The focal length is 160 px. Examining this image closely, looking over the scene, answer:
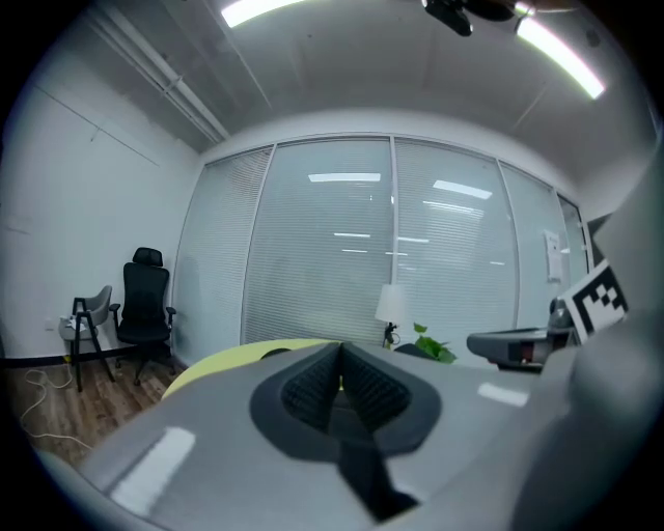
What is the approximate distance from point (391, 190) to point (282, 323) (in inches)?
49.57

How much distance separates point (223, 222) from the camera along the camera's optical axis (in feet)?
4.13

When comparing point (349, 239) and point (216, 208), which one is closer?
point (349, 239)

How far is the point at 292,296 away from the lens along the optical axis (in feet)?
3.48

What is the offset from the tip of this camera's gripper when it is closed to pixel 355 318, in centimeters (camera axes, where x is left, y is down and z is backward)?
(-13.2, 29.8, -86.9)

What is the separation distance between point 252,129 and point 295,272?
188.7 cm

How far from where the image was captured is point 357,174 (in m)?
1.13

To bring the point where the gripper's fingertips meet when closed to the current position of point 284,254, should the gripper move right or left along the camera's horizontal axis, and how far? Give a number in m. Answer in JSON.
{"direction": "left", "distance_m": 0.366}

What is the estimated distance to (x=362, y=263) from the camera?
3.363ft

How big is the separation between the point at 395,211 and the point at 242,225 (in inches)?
48.82

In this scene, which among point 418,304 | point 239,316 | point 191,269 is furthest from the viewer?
point 191,269

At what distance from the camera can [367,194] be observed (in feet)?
3.58

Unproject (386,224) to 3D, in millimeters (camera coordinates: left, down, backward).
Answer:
(-367, -282, -1039)

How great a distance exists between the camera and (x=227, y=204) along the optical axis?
4.215ft

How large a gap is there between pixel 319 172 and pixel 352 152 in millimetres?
344

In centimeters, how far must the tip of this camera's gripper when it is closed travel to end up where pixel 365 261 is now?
93.9

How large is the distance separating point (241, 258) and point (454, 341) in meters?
1.72

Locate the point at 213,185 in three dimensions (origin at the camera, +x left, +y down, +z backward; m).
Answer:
(1.342, -0.892, -1.378)

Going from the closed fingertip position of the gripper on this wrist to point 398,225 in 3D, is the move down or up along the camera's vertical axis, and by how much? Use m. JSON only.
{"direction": "up", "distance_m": 0.328}

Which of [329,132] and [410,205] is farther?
[329,132]

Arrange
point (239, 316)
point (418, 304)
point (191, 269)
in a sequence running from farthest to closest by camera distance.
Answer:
1. point (191, 269)
2. point (239, 316)
3. point (418, 304)

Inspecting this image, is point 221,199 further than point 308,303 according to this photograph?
Yes

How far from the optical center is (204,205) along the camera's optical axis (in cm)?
134.9

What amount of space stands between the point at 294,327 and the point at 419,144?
185.1 cm

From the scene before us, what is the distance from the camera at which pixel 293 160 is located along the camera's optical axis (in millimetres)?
1248

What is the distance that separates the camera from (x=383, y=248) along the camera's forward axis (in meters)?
1.02

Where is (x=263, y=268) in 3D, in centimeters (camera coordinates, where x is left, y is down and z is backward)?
(53.5, 2.4, -112.4)
